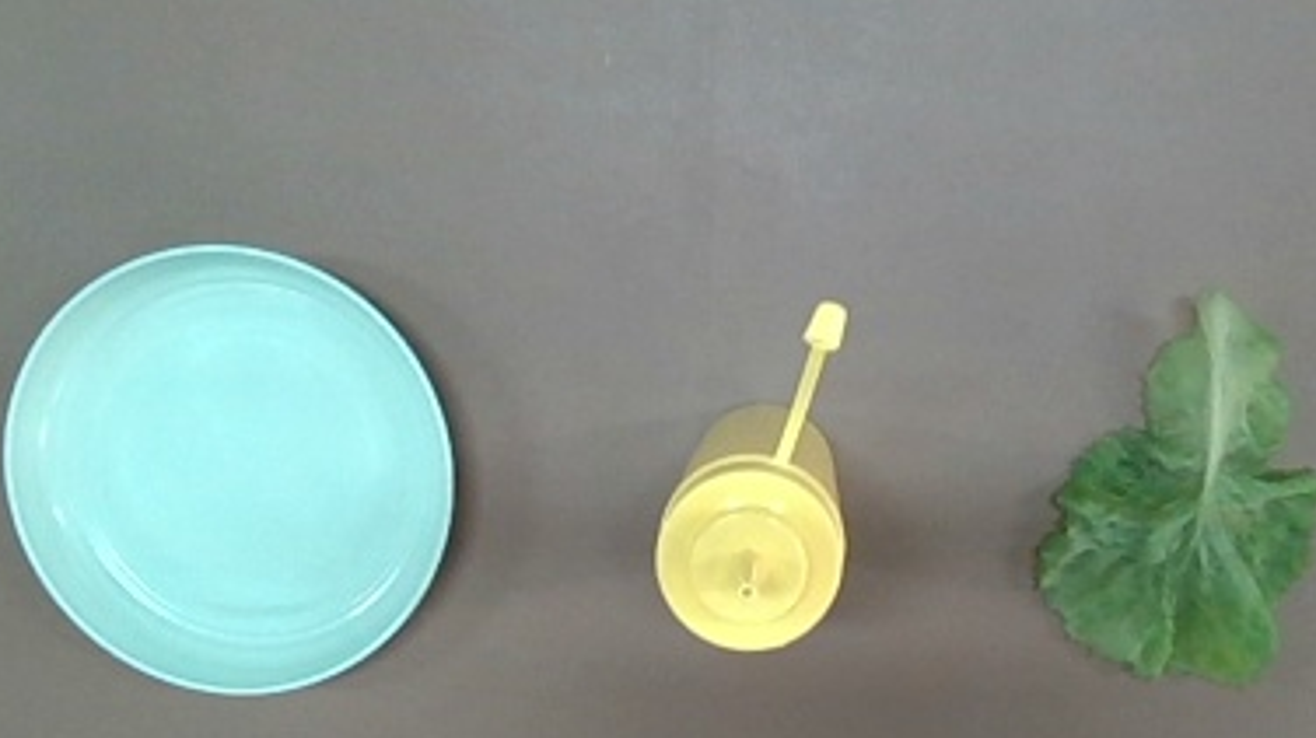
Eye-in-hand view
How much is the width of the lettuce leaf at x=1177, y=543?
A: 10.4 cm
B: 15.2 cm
A
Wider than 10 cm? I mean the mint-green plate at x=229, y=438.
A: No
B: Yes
B
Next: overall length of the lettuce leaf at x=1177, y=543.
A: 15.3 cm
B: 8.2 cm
A
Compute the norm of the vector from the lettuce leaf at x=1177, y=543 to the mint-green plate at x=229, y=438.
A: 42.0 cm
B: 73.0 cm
A
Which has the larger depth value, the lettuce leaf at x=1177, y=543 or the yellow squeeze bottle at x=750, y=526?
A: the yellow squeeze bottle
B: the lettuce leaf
B
